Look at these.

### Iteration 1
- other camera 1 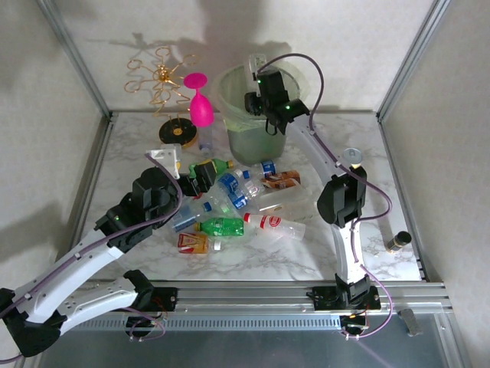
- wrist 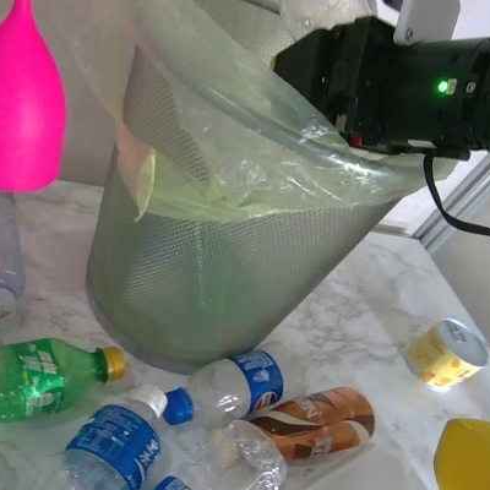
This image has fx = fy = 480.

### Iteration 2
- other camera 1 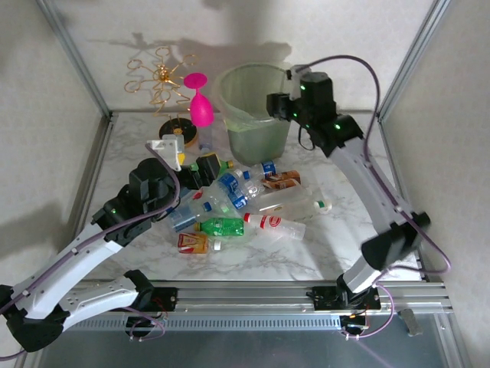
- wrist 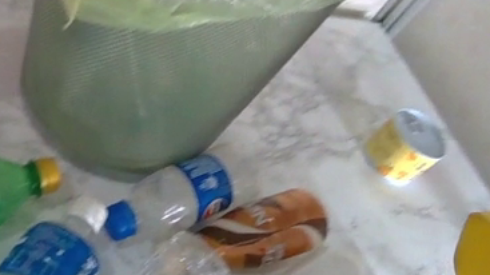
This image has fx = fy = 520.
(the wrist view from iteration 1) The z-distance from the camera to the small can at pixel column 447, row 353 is 58.4 cm.
